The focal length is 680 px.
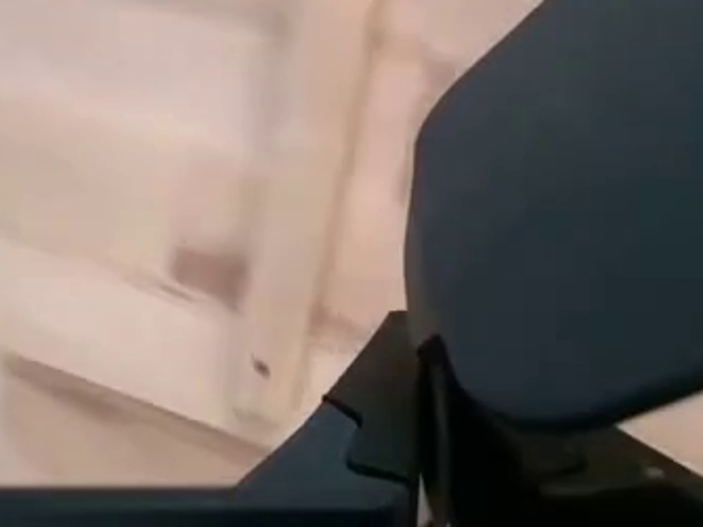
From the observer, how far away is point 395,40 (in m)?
0.182

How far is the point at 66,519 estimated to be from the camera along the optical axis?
1.40 inches

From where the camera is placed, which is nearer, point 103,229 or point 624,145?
point 624,145

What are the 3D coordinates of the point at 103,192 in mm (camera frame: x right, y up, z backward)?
(-79, 23, -218)

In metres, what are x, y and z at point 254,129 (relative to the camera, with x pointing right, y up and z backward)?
(-0.028, 0.040, -0.199)

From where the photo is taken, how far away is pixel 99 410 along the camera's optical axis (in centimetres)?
23.8

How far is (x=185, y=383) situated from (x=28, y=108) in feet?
0.338

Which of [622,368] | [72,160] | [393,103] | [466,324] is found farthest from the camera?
[72,160]

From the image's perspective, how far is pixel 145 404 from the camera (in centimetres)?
23.2

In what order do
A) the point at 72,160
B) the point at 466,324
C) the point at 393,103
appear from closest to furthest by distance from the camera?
the point at 466,324 < the point at 393,103 < the point at 72,160

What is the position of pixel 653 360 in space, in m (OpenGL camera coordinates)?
(0.029, -0.009, -0.064)

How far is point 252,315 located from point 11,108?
105mm

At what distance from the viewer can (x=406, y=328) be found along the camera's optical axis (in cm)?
9.8

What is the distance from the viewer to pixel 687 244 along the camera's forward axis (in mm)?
66

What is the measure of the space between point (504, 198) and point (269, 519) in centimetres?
6.6

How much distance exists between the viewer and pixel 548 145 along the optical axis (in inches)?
3.51

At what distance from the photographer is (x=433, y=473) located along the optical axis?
0.093 m

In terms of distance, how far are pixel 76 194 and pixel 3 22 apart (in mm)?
60

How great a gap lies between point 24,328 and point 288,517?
231 mm

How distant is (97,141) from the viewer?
0.703ft

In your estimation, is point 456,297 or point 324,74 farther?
point 324,74

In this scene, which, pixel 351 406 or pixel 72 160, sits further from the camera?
pixel 72 160
